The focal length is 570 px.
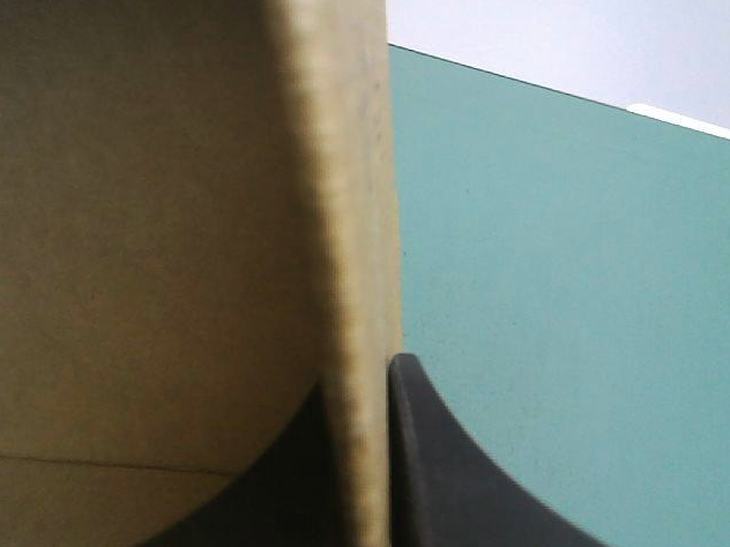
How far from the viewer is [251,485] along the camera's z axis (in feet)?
0.24

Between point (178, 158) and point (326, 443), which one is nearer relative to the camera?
point (326, 443)

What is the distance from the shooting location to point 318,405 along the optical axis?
9.7 centimetres

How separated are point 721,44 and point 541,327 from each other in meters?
0.42

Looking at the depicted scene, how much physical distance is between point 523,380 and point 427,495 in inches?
15.95

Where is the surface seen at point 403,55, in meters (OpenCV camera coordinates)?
(0.038, -0.212, 0.549)

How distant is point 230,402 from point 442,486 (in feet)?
0.41

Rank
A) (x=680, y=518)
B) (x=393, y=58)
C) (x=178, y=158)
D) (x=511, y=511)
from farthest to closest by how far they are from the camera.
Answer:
(x=393, y=58) > (x=680, y=518) > (x=178, y=158) > (x=511, y=511)

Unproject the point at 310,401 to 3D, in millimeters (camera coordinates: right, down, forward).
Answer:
(-9, 22, 99)

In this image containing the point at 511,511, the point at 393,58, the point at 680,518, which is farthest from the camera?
the point at 393,58

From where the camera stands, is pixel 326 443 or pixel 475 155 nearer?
pixel 326 443

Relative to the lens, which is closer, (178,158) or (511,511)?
(511,511)

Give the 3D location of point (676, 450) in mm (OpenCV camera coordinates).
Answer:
(243, 138, 455)

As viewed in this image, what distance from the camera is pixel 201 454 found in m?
0.20

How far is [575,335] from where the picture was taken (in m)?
0.48

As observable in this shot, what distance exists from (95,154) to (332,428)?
0.12 m

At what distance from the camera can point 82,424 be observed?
0.645 ft

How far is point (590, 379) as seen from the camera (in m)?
0.47

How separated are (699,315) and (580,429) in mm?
157

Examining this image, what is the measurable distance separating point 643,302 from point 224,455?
417 mm

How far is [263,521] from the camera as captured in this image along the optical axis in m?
0.07

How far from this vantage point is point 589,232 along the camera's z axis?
51.1cm

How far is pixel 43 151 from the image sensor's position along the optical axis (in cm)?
16.2
